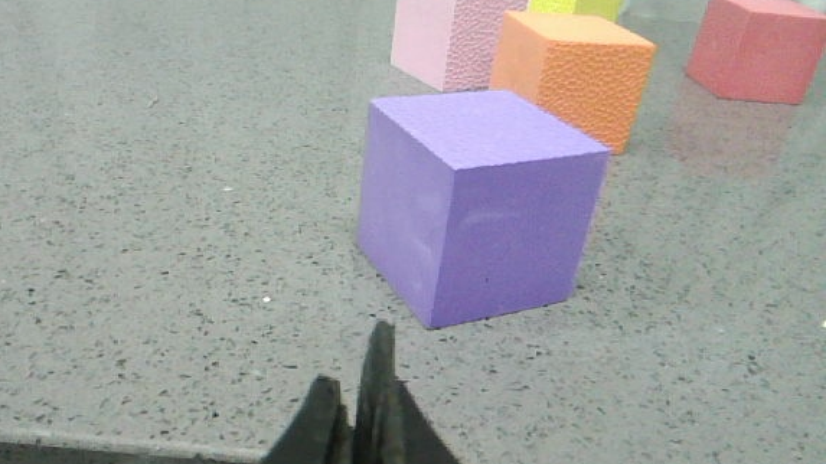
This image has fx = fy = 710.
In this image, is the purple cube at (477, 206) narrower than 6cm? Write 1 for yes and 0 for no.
0
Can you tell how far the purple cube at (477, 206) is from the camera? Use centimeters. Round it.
22cm
